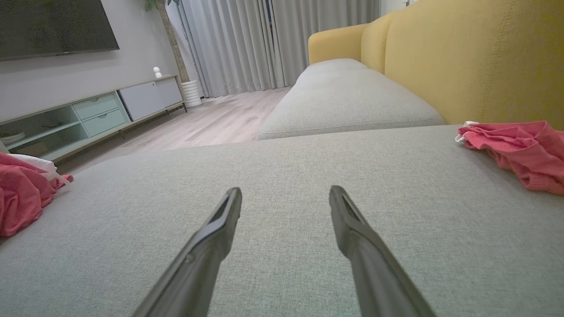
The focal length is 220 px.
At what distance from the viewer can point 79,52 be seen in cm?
193.2

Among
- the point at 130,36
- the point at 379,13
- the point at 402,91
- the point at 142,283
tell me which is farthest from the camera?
the point at 379,13

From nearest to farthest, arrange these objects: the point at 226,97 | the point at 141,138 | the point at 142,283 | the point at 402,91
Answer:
the point at 142,283 < the point at 402,91 < the point at 141,138 < the point at 226,97

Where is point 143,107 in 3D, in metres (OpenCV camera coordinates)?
(-1.490, -0.744, 2.311)

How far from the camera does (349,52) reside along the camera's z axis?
243.2 centimetres

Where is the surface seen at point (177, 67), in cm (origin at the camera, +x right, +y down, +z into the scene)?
(-159.8, -166.6, 328.8)

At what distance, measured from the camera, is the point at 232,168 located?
14.19 inches

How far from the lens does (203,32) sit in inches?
135.78

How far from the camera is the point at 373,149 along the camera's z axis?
35.2 centimetres

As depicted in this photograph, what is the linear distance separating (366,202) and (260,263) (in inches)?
5.19

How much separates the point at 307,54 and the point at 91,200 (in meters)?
3.625

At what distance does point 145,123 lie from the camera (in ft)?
9.325

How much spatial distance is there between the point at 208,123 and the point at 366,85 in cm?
178.1

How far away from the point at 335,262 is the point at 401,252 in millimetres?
57

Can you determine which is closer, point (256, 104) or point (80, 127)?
point (80, 127)

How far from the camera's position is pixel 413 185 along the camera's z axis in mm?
256

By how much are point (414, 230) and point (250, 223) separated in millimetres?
165

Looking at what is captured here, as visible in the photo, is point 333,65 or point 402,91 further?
point 333,65

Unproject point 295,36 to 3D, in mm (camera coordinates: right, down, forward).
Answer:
(200, -2122, 3259)

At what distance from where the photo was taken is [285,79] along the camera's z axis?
11.762 ft

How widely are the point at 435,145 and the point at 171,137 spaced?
84.83 inches

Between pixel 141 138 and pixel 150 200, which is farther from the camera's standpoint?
pixel 141 138

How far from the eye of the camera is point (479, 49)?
0.474 m
